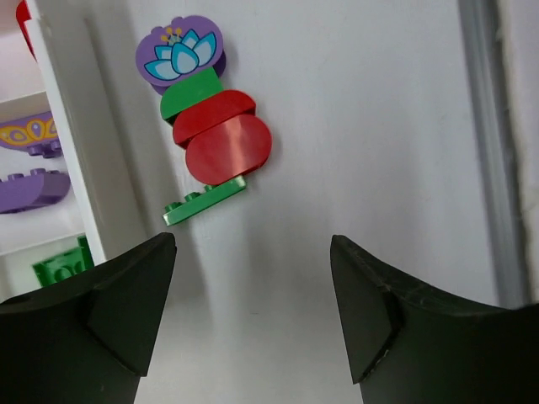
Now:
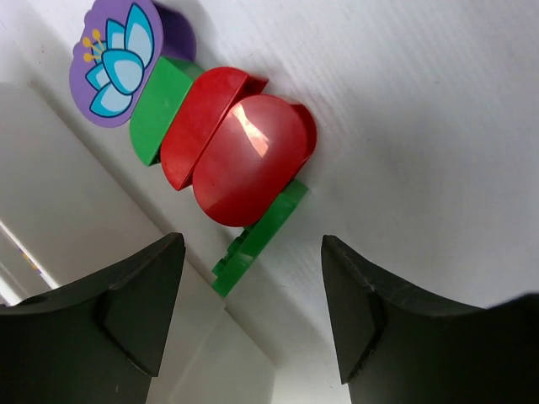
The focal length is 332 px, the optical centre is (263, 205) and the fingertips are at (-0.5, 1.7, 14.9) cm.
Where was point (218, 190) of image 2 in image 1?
[202, 157]
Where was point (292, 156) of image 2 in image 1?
[257, 159]
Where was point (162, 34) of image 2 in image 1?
[220, 57]
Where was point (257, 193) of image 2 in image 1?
[226, 169]
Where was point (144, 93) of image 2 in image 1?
[189, 78]
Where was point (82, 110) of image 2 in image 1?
[138, 63]
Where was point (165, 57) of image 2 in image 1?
[213, 68]
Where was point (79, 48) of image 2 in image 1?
[160, 30]
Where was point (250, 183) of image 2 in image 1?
[224, 162]
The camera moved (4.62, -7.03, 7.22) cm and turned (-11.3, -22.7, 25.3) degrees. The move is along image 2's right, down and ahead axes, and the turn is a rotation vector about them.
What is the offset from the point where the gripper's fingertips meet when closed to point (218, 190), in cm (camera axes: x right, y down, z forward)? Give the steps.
Same point in image 1: (202, 157)
Lens distortion: small
With the camera's turn undone = (202, 157) rotated by (11.3, 22.7, -25.3) degrees = (301, 92)
Disparity in y = 92 - 190 = -98 px
Pixels from centre = 92 - 205 = -113 px
Depth = (focal length × move down - pixels from centre × move ahead) / disparity = (332 × (-7.03) - (-113) × 7.22) / (-98) = (-2333.96 - (-815.86)) / (-98) = -1518.1 / (-98) = 15.5 cm
Right of the camera = (x - centre x) × depth / focal length = (218 - 263) × 15.5 / 332 = -2.1 cm
Down from the camera = (y - centre y) × depth / focal length = (190 - 205) × 15.5 / 332 = -0.7 cm
Offset = (right, down, depth) - fingertips = (-2.1, -0.7, 15.5) - (-0.5, 1.7, 14.9) = (-1.6, -2.4, 0.6) cm
If I closed now, would that point be between the fingertips? no
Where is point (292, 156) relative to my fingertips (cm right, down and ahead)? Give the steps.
Same point in image 1: (257, 159)
Lens distortion: small
With the camera's turn undone = (257, 159) rotated by (11.3, 22.7, -25.3) degrees = (356, 63)
Disparity in y = 63 - 156 = -93 px
Pixels from centre = 63 - 205 = -142 px
Depth = (focal length × move down - pixels from centre × move ahead) / disparity = (332 × (-7.03) - (-142) × 7.22) / (-93) = (-2333.96 - (-1025.24)) / (-93) = -1308.72 / (-93) = 14.1 cm
Right of the camera = (x - centre x) × depth / focal length = (292 - 263) × 14.1 / 332 = 1.2 cm
Down from the camera = (y - centre y) × depth / focal length = (156 - 205) × 14.1 / 332 = -2.1 cm
Offset = (right, down, depth) - fingertips = (1.2, -2.1, 14.1) - (-0.5, 1.7, 14.9) = (1.7, -3.8, -0.8) cm
If I closed now, would that point be between the fingertips? no
